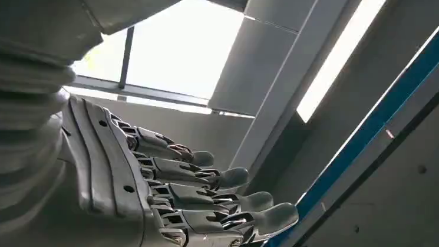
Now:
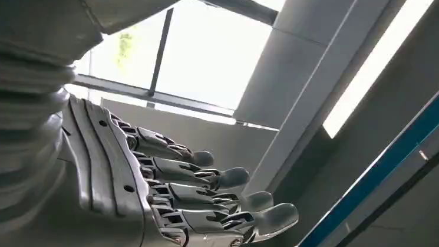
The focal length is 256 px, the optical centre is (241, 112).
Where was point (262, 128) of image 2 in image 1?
[238, 116]
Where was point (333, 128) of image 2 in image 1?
[306, 113]
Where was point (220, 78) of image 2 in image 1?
[192, 68]
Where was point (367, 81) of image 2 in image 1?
[336, 65]
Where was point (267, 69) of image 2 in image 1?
[240, 57]
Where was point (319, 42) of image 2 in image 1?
[290, 29]
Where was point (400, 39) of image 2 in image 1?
[366, 23]
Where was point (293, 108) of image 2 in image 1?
[268, 95]
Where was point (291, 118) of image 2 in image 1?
[266, 105]
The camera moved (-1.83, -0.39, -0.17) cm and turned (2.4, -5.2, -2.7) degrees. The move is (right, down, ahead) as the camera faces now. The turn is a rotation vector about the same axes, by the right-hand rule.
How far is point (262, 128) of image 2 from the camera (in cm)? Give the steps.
In image 1: (238, 116)
Lens distortion: small
Without the rotation = (238, 116) rotated by (-2.4, 5.2, 2.7) degrees = (261, 127)
Parallax in x = 261 − 262 = -1 px, too small to triangulate
Depth by eye ≈ 370.4 cm
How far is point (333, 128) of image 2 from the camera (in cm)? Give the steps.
In image 1: (306, 113)
Lens distortion: small
Without the rotation = (306, 113) rotated by (-2.4, 5.2, 2.7) degrees = (331, 128)
Parallax in x = 331 − 333 = -2 px, too small to triangulate
Depth by eye ≈ 229.9 cm
